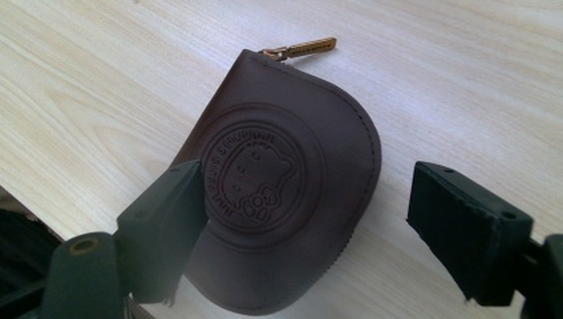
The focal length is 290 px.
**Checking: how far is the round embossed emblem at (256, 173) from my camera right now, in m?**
approx. 0.126 m

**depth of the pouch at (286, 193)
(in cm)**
approx. 12.3 cm

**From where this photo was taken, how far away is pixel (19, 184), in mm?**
approx. 188 mm

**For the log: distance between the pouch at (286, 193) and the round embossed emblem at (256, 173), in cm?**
approx. 1.5 cm

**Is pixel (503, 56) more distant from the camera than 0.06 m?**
yes

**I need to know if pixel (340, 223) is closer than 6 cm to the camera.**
no

